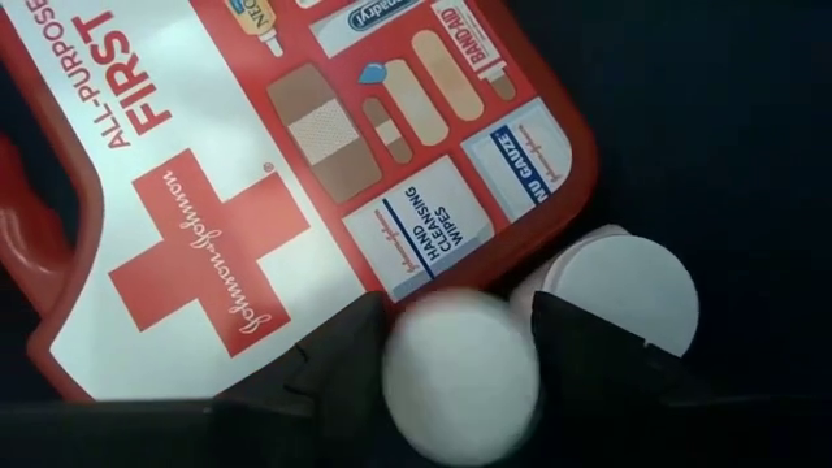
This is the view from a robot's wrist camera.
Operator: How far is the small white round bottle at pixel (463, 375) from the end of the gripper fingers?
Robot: It measures 0.8 in.
